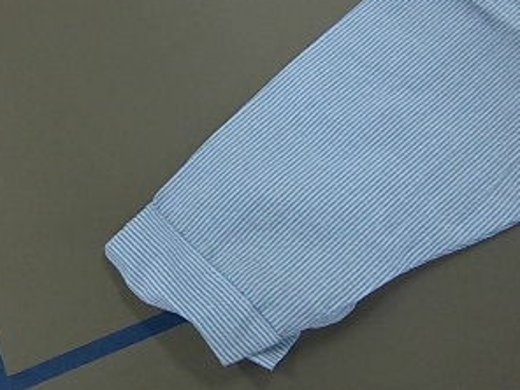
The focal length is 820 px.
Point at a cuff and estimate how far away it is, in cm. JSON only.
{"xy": [164, 269], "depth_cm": 46.4}
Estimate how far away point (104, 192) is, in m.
0.490
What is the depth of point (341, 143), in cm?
49.4
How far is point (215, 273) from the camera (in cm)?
46.3
